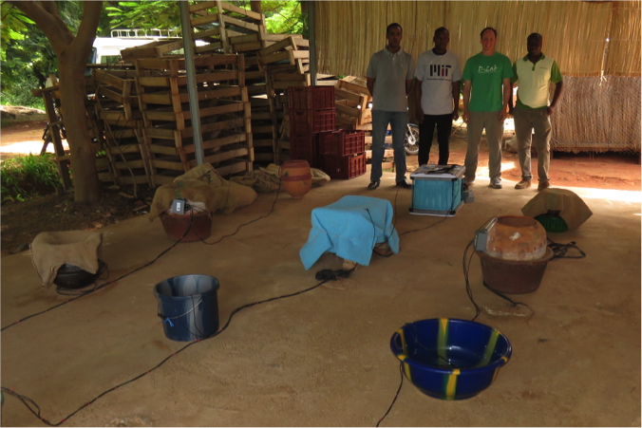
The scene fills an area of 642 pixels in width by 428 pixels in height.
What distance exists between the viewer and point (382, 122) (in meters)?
7.18

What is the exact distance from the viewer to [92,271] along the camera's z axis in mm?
4148

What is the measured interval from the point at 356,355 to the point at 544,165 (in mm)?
4927

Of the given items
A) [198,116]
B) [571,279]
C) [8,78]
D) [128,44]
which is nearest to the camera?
[571,279]

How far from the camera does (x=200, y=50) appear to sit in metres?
9.47

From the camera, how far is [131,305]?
3.99 metres

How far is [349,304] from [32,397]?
2.12 metres

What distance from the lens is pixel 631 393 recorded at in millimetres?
2752

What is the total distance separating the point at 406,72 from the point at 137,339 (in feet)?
16.6

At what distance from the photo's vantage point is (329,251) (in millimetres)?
4492

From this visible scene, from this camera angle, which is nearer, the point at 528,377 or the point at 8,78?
the point at 528,377

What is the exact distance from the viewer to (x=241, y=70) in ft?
25.9

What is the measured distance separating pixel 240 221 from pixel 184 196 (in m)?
1.05

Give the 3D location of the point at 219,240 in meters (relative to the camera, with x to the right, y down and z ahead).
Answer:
(-1.06, 0.28, 5.43)

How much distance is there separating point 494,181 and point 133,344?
5574mm

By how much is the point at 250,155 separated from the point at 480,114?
3570 mm

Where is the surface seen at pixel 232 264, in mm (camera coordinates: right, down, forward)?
(-822, 466, 4793)

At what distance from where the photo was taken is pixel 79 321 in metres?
3.76

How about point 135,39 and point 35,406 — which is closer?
point 35,406

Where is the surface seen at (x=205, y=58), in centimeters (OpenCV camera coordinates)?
(-167, -225, 748)

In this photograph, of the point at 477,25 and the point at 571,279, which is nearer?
the point at 571,279

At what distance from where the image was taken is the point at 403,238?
535 cm

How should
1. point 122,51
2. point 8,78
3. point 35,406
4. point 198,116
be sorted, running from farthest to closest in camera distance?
1. point 8,78
2. point 122,51
3. point 198,116
4. point 35,406
